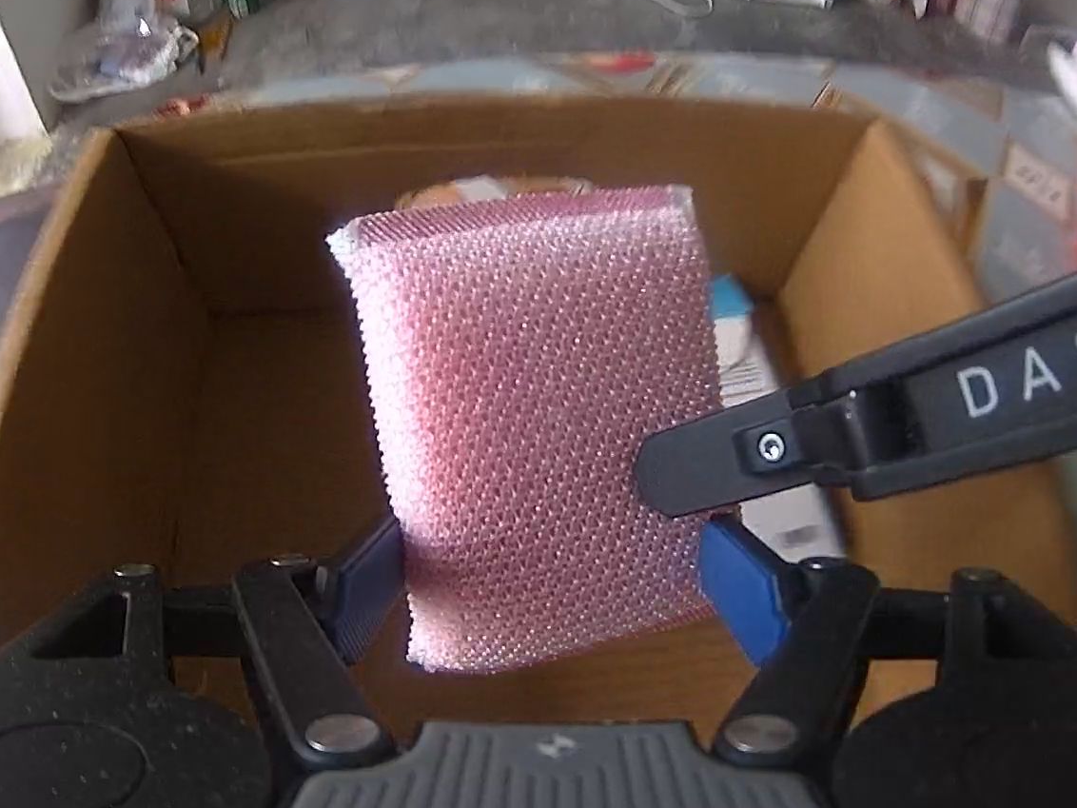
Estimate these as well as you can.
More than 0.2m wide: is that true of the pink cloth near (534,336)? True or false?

false

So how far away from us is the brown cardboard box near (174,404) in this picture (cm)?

25.5

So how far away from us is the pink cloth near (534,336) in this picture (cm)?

14.3

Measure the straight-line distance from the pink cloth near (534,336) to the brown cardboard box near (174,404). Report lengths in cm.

18.7

